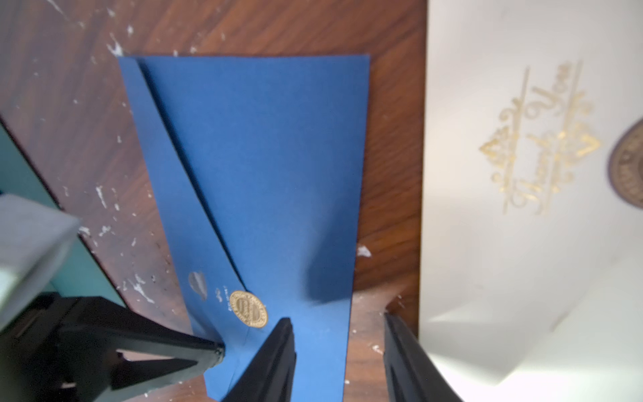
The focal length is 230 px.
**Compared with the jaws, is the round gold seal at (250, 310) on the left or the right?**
left

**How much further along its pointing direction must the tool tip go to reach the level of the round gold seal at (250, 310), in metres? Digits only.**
0.027

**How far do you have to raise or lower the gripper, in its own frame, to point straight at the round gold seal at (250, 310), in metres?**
down by 0.024

